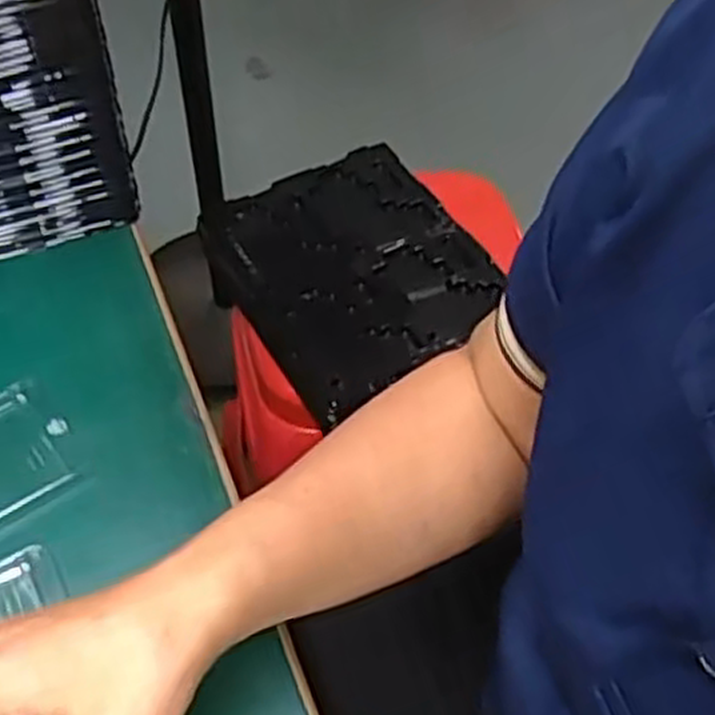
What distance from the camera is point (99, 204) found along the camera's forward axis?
56.9 cm

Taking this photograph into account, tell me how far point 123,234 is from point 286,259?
0.304m

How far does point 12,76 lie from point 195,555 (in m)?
0.291

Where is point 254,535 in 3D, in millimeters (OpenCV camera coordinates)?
(-41, 70, 361)

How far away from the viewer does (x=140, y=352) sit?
1.706 feet

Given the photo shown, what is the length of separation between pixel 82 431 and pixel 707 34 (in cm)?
35.0

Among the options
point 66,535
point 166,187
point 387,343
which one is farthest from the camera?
point 166,187

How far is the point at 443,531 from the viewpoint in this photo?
430mm

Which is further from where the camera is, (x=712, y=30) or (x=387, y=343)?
(x=387, y=343)

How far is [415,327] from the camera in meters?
0.823

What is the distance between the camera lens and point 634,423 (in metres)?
0.296

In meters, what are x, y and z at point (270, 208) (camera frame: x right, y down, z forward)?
(-0.087, -0.148, 0.911)

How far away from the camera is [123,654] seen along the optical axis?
0.318m

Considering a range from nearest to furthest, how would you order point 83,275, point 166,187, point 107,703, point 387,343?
point 107,703 → point 83,275 → point 387,343 → point 166,187

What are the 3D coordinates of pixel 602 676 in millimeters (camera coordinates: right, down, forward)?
(81, 105, 305)

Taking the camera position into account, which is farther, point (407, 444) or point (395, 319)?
point (395, 319)

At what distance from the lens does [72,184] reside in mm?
550

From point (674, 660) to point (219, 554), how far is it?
0.167 meters

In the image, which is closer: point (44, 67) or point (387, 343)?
point (44, 67)

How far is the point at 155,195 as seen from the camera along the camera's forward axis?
4.746ft

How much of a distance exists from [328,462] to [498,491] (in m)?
0.089

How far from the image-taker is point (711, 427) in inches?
9.17

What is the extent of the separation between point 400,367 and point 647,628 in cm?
52.2
